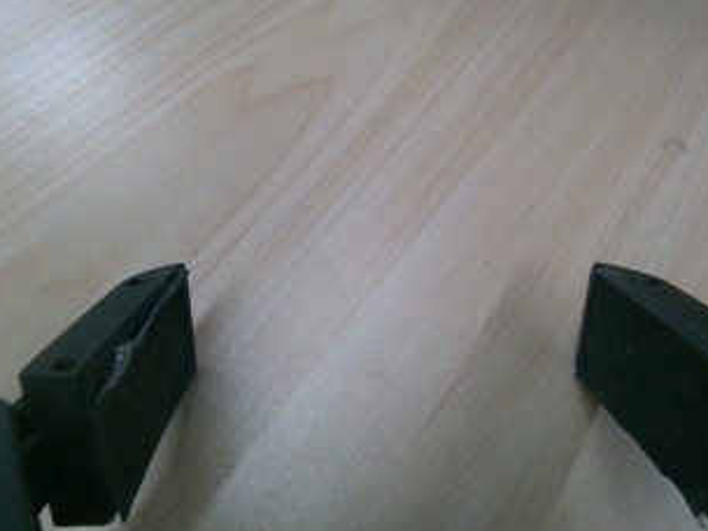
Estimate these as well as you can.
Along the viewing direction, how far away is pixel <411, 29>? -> About 0.155 m from the camera.
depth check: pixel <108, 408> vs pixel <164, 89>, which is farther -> Pixel <164, 89>.
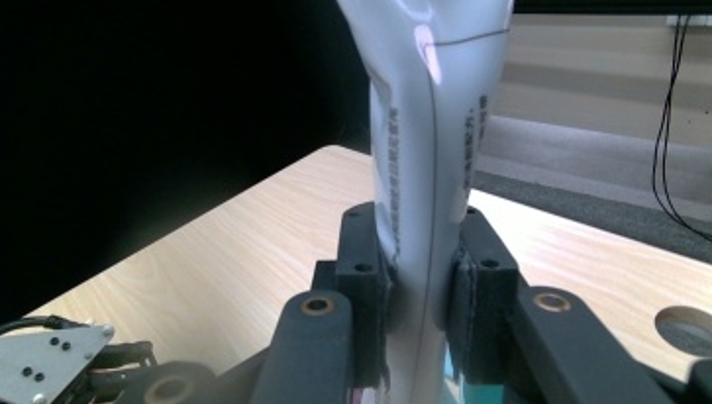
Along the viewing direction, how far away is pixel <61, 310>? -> About 0.508 m from the camera.
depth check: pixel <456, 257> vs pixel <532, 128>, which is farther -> Pixel <532, 128>.
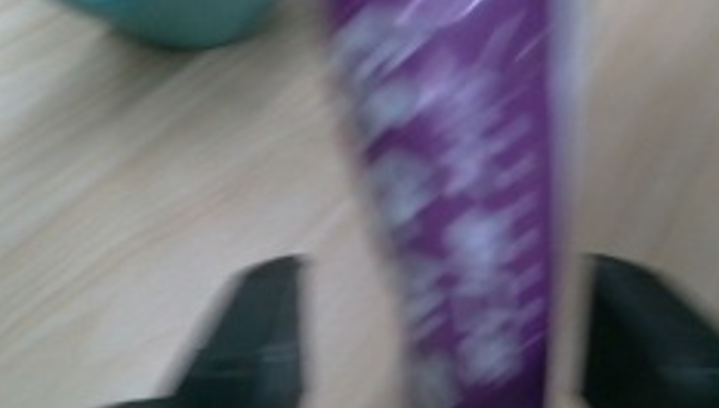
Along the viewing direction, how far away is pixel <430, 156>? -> About 0.086 m from the camera.
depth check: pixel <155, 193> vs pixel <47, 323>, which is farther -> Pixel <155, 193>.
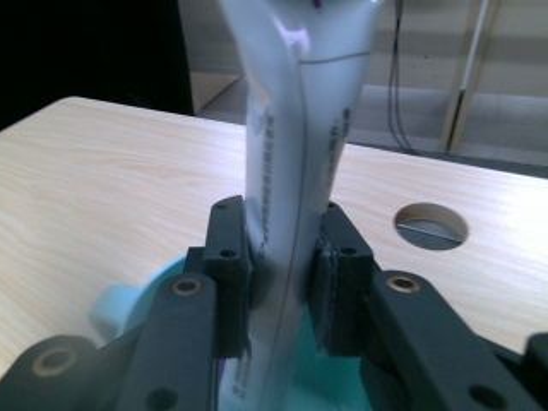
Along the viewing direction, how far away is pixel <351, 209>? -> About 0.306 m from the camera.
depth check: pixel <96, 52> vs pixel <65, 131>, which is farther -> Pixel <96, 52>.
